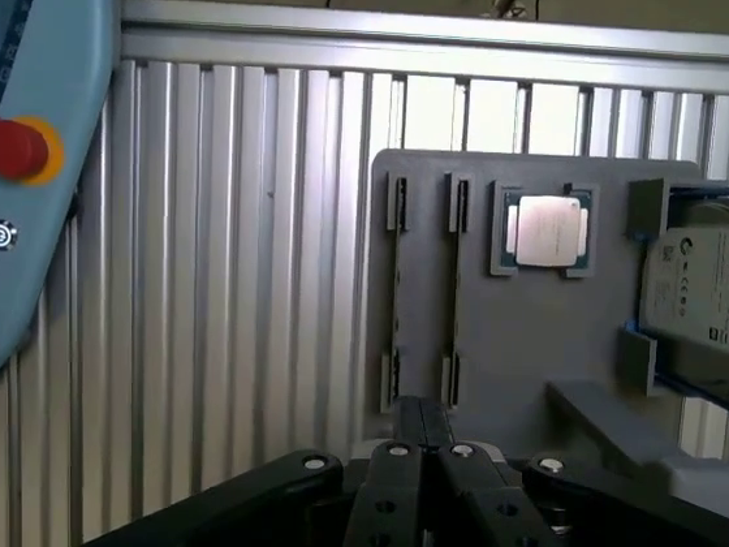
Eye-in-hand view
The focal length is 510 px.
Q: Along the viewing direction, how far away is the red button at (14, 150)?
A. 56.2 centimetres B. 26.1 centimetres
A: B.
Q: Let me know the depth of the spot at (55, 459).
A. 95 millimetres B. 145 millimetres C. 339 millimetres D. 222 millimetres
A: C.
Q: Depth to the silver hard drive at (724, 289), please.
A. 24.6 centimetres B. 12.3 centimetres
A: A.
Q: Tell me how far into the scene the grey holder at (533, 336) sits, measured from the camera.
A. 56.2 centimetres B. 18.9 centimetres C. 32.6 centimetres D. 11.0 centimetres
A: C.
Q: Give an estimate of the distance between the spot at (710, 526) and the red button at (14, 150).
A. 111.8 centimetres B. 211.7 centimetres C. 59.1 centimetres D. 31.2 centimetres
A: D.
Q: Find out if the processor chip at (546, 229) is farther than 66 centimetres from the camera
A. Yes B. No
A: B.
